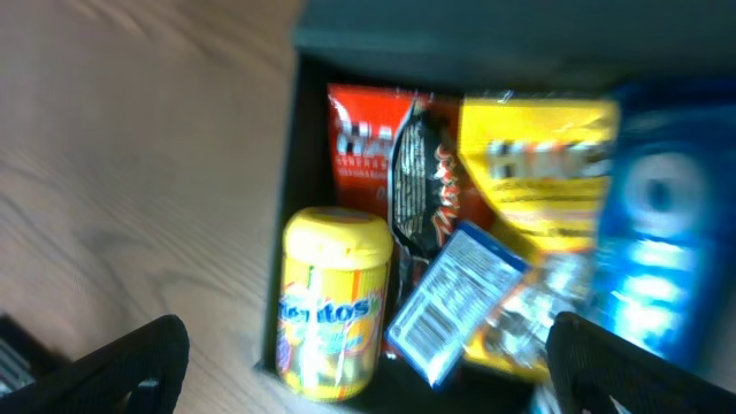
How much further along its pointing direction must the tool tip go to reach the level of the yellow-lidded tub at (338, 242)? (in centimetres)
8.2 centimetres
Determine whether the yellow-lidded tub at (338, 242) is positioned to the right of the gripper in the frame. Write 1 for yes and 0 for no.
0
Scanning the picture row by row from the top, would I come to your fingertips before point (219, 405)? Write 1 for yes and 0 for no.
1
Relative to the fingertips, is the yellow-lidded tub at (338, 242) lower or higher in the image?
higher
